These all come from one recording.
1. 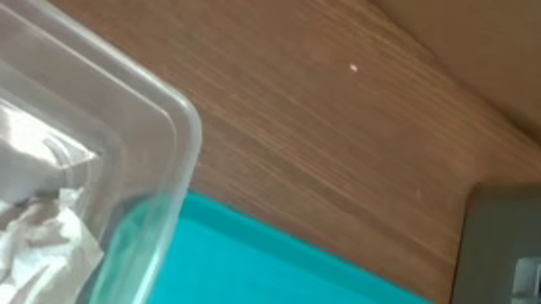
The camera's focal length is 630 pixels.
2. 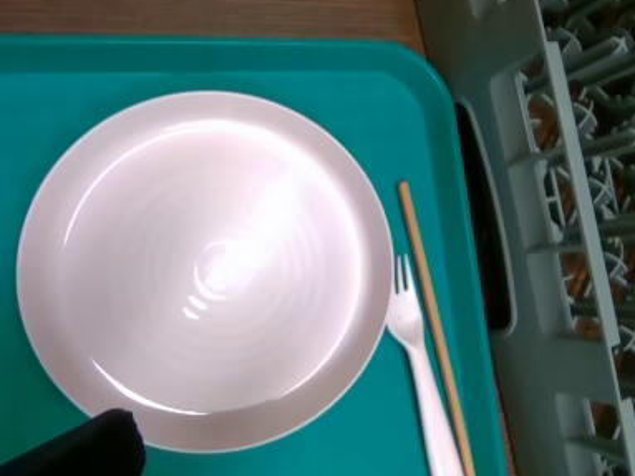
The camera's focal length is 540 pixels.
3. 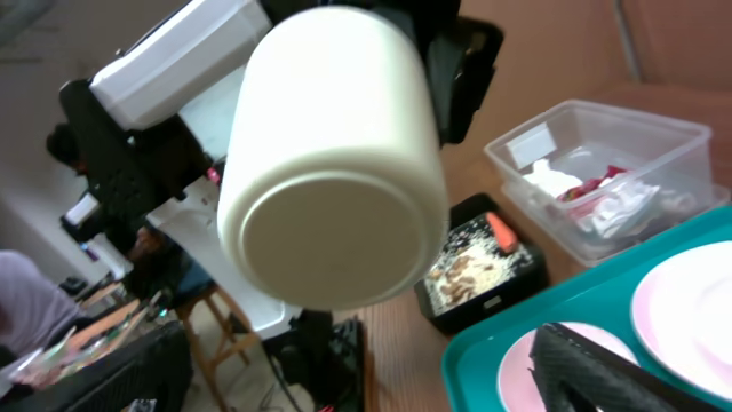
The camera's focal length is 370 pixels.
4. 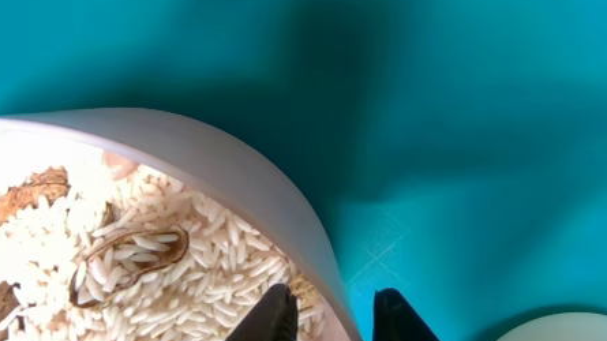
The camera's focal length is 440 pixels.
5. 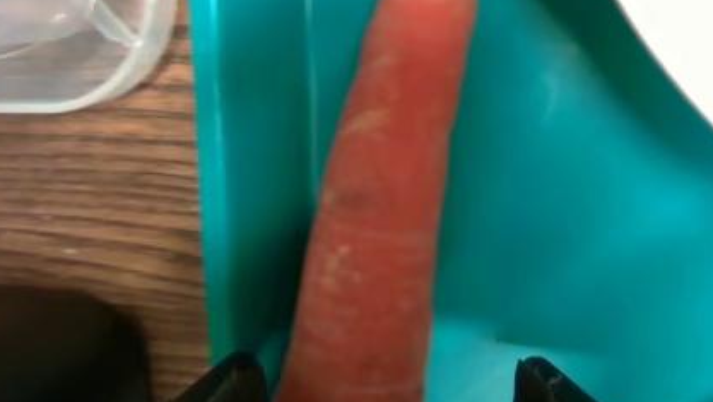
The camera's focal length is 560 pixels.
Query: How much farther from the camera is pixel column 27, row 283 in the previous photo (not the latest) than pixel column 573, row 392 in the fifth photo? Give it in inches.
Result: 1.4 in.
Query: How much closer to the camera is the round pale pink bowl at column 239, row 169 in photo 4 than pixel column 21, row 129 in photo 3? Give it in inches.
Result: 151.3 in.
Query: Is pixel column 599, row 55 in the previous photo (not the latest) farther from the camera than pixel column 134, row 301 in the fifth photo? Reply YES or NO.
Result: NO.
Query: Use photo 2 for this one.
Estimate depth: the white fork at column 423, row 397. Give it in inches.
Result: 12.7 in.
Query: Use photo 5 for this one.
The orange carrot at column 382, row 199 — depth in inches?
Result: 3.3 in.
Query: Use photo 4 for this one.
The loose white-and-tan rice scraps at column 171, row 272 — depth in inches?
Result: 4.3 in.
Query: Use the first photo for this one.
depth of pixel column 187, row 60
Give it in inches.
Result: 16.5 in.
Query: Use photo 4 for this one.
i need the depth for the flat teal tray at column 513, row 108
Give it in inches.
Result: 4.1 in.
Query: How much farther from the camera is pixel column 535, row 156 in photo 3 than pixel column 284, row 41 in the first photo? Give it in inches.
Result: 11.1 in.
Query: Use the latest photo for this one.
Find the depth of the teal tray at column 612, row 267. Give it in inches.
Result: 4.0 in.
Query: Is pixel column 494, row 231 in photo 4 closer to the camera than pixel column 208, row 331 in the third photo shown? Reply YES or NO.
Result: YES.
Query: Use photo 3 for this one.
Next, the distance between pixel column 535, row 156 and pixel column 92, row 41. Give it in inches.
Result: 181.8 in.
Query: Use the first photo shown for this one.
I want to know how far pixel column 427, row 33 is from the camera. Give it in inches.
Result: 21.4 in.
